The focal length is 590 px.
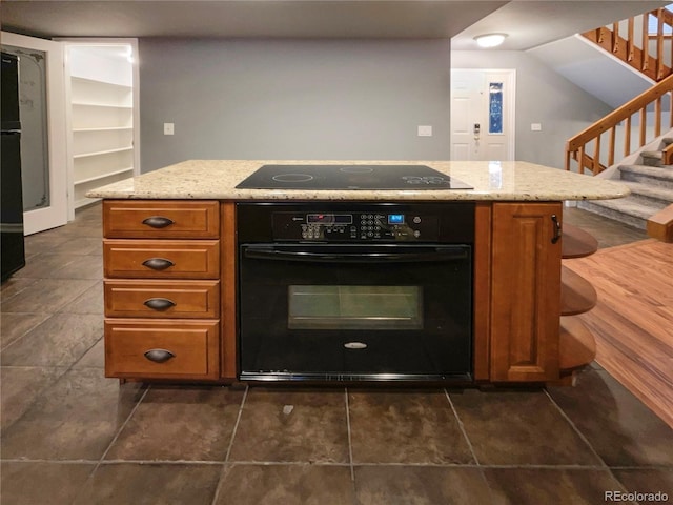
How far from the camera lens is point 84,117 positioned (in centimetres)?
724

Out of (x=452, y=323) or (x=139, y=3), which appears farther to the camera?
(x=139, y=3)

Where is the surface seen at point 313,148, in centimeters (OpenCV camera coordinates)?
(-22, -102, 580)

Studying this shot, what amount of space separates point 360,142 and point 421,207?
3873 mm

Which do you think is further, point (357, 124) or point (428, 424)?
point (357, 124)

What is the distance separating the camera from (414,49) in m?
5.59

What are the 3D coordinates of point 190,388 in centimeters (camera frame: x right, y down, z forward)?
(-55, 52, 222)

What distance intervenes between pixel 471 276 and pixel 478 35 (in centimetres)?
507

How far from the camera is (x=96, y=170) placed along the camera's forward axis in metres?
7.69

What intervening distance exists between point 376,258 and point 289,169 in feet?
2.92

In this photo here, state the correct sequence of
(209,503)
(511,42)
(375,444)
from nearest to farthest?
(209,503) → (375,444) → (511,42)

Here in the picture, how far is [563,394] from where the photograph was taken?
2.18 meters

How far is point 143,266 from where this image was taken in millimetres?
2076

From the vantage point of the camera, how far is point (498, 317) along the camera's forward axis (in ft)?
6.86

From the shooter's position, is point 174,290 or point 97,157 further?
point 97,157

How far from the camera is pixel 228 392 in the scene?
7.19 feet

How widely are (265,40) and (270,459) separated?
467 centimetres

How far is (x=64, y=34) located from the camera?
18.4 ft

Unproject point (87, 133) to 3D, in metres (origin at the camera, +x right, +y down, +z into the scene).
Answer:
(-3.11, -1.49, 7.34)

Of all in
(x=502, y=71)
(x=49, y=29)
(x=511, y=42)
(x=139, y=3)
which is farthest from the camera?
(x=502, y=71)

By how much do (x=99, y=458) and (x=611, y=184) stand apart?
6.50 feet

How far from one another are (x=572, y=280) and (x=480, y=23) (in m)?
3.98

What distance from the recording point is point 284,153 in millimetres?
5801
